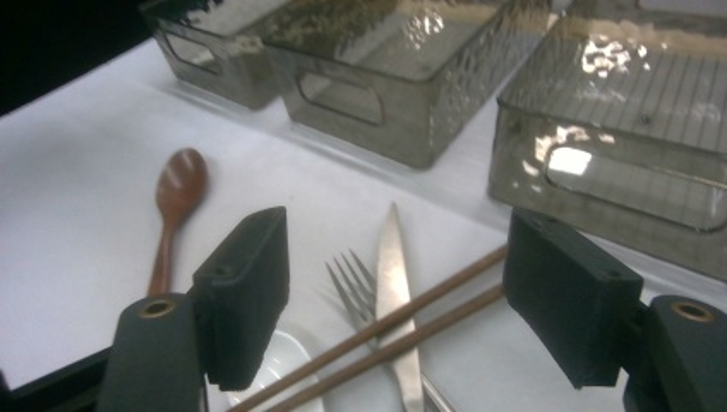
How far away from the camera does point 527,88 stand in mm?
245

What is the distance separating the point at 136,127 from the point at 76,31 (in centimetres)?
24.2

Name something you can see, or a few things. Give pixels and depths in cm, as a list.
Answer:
- knife (393, 258): 22.3 cm
- fork (348, 278): 23.2 cm

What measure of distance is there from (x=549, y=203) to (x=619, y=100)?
0.155 m

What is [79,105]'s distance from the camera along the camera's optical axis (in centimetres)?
42.4

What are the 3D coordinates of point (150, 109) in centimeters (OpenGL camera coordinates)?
(-22.9, 10.4, -39.9)

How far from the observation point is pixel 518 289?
0.304 feet

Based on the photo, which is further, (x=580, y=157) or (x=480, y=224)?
(x=580, y=157)

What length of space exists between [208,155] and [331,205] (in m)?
0.137

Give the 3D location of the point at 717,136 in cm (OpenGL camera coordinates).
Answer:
(25.7, 5.1, -26.9)

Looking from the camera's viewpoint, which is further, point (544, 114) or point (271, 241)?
point (544, 114)

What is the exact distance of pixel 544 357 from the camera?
0.612 feet

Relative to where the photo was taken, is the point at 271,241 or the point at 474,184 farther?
the point at 474,184

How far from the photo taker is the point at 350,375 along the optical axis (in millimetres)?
184

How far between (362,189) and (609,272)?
21.8cm

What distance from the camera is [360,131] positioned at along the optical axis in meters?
0.292

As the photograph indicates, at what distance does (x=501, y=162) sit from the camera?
229 millimetres

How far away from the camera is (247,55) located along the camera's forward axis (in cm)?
33.0
